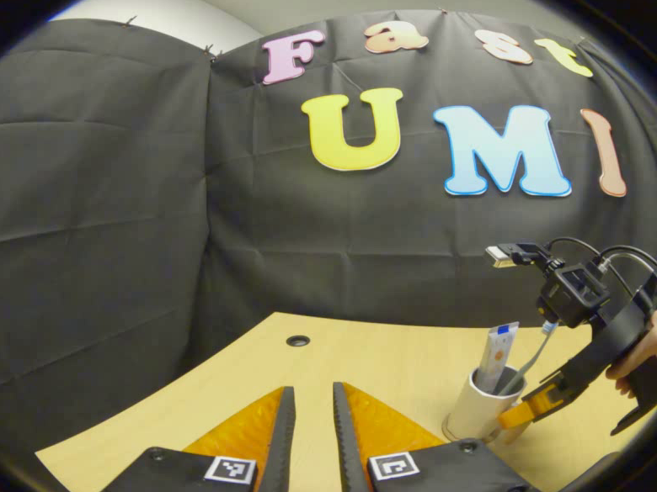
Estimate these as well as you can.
The desktop near (357, 359) is at a depth of 58 cm.
In terms of distance to the camera, between pixel (441, 390) and pixel (117, 310) the larger belongs to pixel (117, 310).
From the viewpoint, pixel (372, 108) is farther than pixel (230, 383) by approximately 37 cm.
The depth at pixel (205, 256) is 104 cm.
